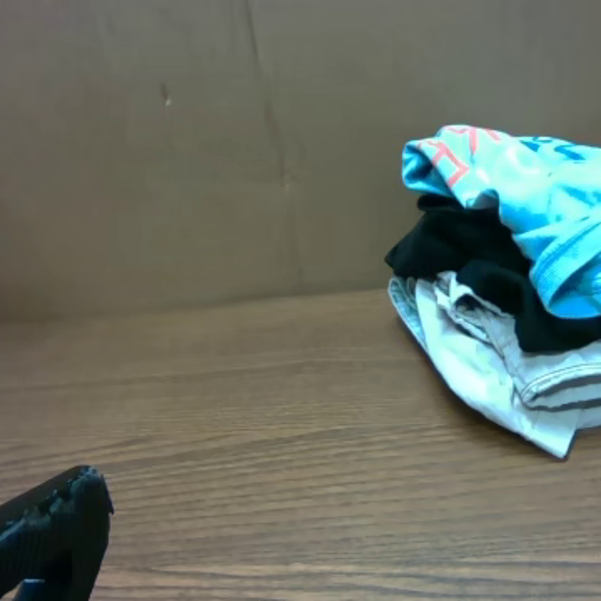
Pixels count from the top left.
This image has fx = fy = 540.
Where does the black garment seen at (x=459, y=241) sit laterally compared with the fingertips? Right 0.077 meters
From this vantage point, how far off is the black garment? 0.435 meters
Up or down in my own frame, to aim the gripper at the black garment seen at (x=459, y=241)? Down
